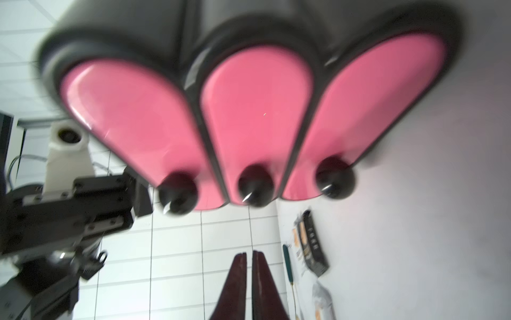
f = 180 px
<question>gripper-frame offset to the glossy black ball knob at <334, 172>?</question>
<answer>right: 53 mm / up: 30 mm / forward: 37 mm</answer>
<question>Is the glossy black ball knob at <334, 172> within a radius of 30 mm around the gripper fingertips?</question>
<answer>no</answer>
